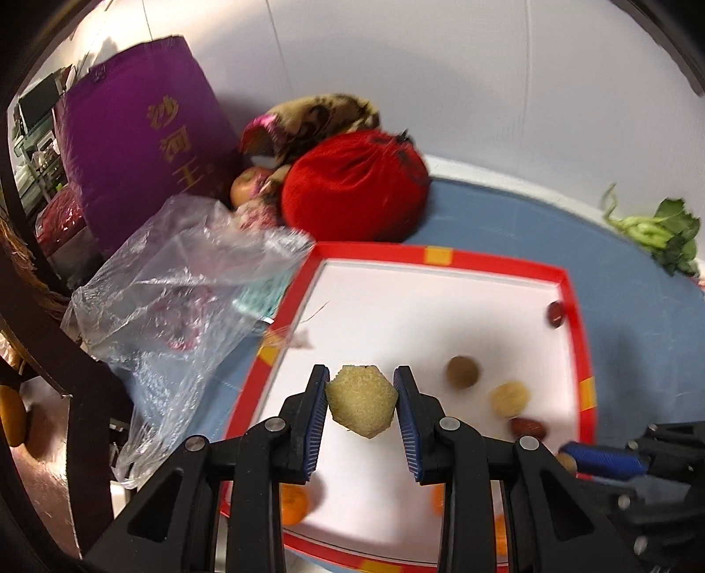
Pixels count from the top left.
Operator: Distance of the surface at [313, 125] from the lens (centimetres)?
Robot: 28.4 cm
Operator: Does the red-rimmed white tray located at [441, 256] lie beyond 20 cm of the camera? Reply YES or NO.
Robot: YES
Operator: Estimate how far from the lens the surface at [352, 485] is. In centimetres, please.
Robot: 15.2 cm
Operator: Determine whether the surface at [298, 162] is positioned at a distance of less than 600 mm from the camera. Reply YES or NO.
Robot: YES
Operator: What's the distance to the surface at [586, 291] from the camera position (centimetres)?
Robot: 21.4 cm
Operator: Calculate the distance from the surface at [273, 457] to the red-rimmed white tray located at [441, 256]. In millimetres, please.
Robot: 221 mm
